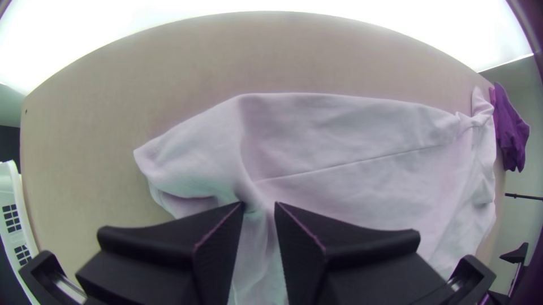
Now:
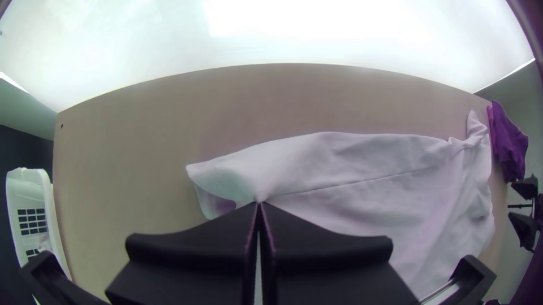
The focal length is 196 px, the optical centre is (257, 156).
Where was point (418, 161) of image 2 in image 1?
[427, 137]
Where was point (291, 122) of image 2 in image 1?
[262, 78]
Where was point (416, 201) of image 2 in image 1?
[421, 183]
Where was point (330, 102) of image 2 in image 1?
[314, 55]
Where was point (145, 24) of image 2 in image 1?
out of view
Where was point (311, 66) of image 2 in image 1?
[290, 14]
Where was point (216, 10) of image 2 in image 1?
out of view
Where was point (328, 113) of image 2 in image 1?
[312, 68]
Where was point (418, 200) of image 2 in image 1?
[424, 182]
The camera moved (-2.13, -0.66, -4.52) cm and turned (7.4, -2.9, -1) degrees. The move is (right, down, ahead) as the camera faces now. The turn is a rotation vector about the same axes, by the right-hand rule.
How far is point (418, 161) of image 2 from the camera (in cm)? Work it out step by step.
Same point in image 1: (427, 137)
Lens distortion: too large to triangulate
Depth: about 18.3 cm
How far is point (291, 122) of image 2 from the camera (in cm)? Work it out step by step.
Same point in image 1: (262, 78)
Lens distortion: small
Without the rotation = (262, 78) rotated by (-7.4, 2.9, 1) degrees = (273, 106)
Shift in x = 273 - 291 = -18 px
Pixels from centre = 273 - 257 = 16 px
Depth = (focal length * move right - pixels from centre * move ahead) / shift = (196 * (-2.13) - 16 * (-4.52)) / (-18) = (-417.48 - (-72.32)) / (-18) = -345.16 / (-18) = 19.2 cm
